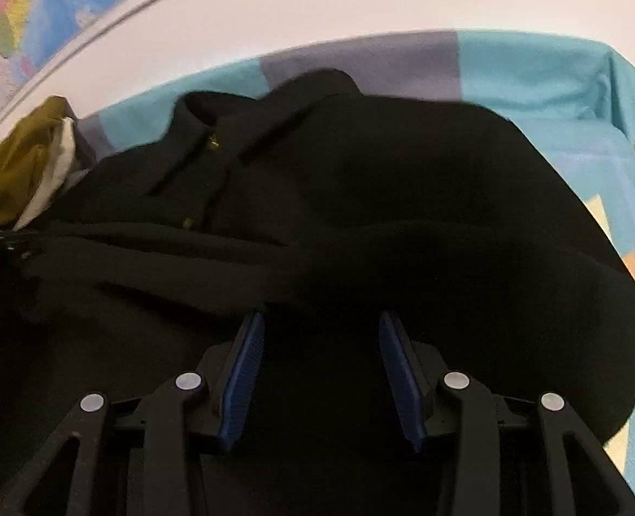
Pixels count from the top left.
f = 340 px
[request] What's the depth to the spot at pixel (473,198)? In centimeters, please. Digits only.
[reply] 13
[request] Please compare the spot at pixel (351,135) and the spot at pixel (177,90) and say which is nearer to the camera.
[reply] spot at pixel (351,135)
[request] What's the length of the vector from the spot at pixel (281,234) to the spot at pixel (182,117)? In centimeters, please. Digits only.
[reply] 15
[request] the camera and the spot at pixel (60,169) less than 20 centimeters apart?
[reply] No
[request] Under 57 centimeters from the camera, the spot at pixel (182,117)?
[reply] Yes
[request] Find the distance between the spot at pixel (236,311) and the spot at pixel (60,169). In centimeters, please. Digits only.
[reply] 39
